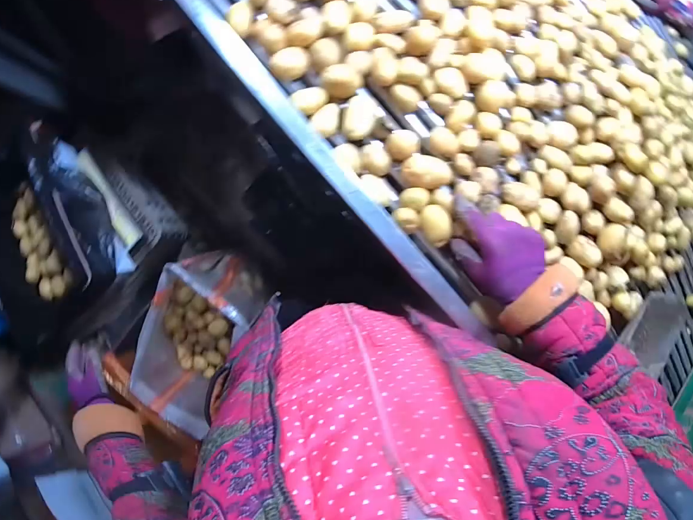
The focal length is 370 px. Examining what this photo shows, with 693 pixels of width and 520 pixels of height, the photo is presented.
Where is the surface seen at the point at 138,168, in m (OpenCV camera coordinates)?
(-0.698, -0.276, 1.039)

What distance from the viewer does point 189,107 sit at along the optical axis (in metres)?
1.13

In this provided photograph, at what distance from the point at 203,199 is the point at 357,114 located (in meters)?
0.92

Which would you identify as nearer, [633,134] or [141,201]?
[633,134]

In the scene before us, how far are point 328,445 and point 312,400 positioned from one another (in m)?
0.05

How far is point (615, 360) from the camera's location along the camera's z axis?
308 millimetres

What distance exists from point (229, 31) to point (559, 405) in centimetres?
50.7

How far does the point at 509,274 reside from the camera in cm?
37.5

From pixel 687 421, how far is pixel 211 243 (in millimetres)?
1464

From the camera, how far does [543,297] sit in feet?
1.13

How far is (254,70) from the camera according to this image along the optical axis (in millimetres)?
387

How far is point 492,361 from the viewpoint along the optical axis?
0.900 ft

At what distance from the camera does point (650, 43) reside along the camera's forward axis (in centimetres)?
44.3

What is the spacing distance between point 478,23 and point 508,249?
0.32 meters

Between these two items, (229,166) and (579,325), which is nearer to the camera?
(579,325)

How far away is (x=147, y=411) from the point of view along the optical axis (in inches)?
25.36

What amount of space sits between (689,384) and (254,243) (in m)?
1.33

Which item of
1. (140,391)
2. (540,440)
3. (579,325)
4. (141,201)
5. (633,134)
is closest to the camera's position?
(540,440)

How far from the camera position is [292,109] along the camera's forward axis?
0.40 metres

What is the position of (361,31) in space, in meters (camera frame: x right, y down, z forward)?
(0.009, -0.299, 0.415)

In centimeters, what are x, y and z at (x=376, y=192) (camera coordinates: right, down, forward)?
(3.7, -8.5, 45.4)

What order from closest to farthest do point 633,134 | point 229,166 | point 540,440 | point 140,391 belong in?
point 540,440
point 633,134
point 140,391
point 229,166
